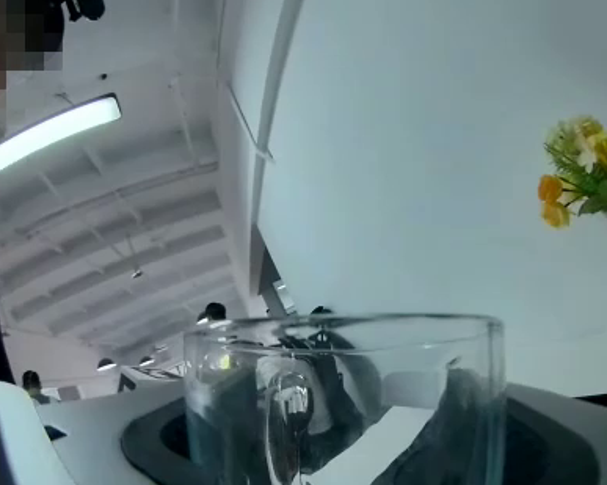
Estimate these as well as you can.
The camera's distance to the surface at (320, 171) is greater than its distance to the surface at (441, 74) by 0.587 m.
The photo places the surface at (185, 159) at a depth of 2.719 m.
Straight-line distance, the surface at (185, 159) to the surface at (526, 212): 3.160 m.
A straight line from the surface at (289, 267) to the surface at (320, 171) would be 1.043 m long.
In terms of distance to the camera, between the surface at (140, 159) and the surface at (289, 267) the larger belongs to the surface at (140, 159).
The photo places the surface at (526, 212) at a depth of 0.317 m.
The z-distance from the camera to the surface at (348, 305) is 1.160 m.
